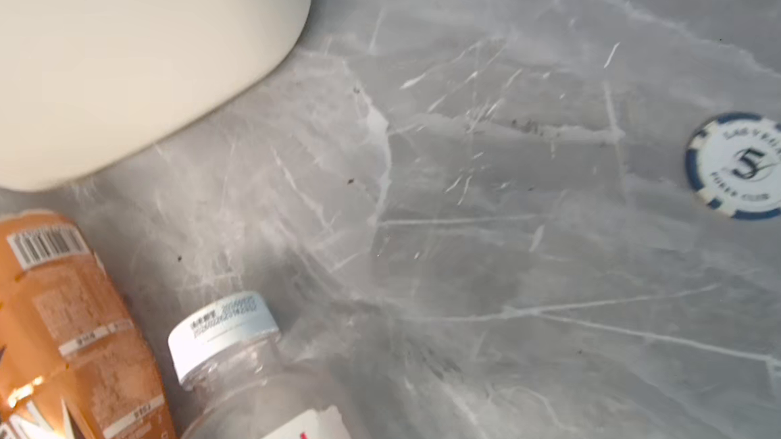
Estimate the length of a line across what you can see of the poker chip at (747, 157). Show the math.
Real span ≈ 4.0 cm
Endpoints: (747, 113), (747, 219)
Span in pixels = 219 − 113 = 106 px
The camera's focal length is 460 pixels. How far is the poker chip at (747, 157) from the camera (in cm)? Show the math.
Depth = focal length × real span ÷ span in pixels = 460 × 4.0 ÷ 106 = 17.4 cm
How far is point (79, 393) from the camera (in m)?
0.152
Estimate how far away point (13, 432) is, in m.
0.151
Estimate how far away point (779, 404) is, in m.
0.160
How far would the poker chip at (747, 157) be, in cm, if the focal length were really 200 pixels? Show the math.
Depth = focal length × real span ÷ span in pixels = 200 × 4.0 ÷ 106 = 7.5 cm
